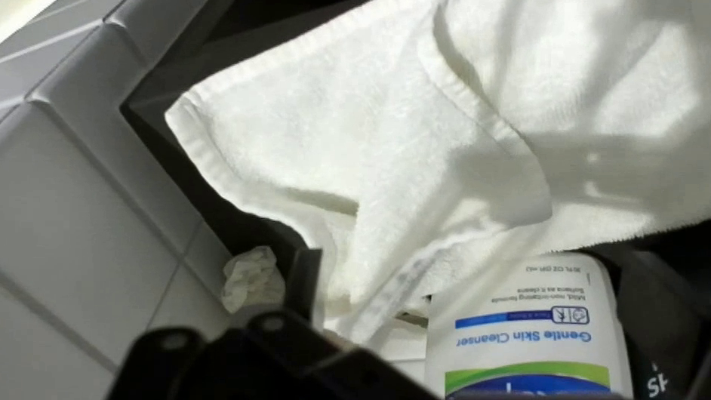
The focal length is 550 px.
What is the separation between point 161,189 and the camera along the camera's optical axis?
0.317 m

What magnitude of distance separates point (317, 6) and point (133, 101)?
23.5 centimetres

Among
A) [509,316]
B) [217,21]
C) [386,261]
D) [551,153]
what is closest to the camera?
[551,153]

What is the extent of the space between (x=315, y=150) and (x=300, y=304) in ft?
0.543

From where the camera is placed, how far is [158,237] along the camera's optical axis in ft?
1.012

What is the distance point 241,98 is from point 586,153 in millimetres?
163

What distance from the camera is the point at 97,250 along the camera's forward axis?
0.270 m

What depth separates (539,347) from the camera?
27.3cm

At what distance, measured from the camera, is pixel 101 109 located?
0.287 metres

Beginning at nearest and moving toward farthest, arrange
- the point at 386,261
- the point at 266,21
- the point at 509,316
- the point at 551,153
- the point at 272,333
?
the point at 272,333 → the point at 551,153 → the point at 386,261 → the point at 509,316 → the point at 266,21

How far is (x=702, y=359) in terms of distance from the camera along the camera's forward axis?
0.397ft

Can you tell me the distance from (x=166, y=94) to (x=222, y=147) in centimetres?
3.8

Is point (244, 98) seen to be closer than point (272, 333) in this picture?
No

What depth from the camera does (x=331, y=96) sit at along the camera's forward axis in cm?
26.0

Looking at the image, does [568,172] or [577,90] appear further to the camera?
[568,172]

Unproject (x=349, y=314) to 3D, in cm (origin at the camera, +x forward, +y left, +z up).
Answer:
(27.0, 0.3, -5.6)

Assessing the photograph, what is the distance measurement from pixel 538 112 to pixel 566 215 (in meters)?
0.073

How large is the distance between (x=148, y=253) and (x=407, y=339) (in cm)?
15.9

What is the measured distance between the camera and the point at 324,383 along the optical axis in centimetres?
8.9

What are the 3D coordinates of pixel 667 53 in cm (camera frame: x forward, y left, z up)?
(20.7, -11.8, 5.5)

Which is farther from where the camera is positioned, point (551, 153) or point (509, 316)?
point (509, 316)

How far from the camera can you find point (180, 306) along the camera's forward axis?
31.6 centimetres

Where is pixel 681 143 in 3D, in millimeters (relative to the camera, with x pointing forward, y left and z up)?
(229, -137, 24)
